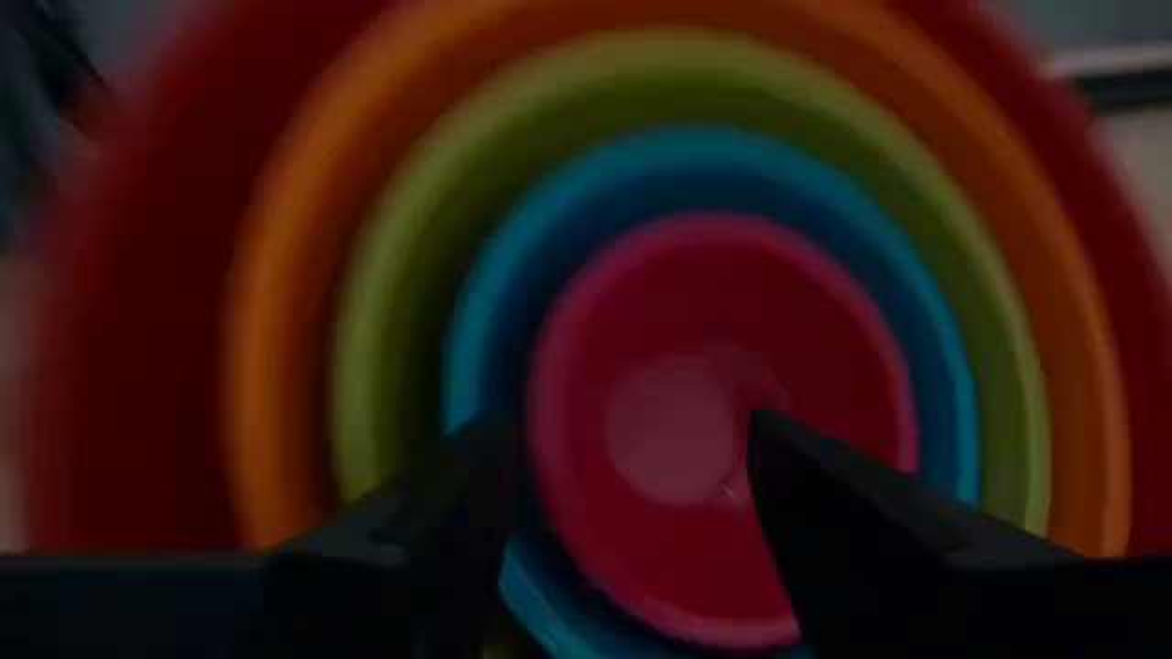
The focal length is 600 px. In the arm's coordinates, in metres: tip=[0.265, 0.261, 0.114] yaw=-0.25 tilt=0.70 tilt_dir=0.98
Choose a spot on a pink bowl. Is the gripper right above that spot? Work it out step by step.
Pink bowl: at (696, 403)
Going straight down, the gripper lands at: (578, 463)
Gap right in the picture ≈ 0.045 m
Gap up in the picture ≈ 0.022 m
Picture right, in the arm's axes = (cos(yaw), sin(yaw)) = (cos(-0.25), sin(-0.25)) = (0.969, -0.247)
Picture up, in the arm's axes = (-sin(yaw), cos(yaw)) = (0.247, 0.969)
Move = gap right × picture right + gap up × picture up = 0.045 × (0.969, -0.247) + 0.022 × (0.247, 0.969) = (0.049, 0.010) m
Goal = tip + move = (0.265, 0.261) + (0.049, 0.010) = (0.314, 0.271) m
Distance to move = √(0.049² + 0.010²) = 0.050 m
Lined up (within 0.02 m)? 0.050 ≥ 0.02, so no
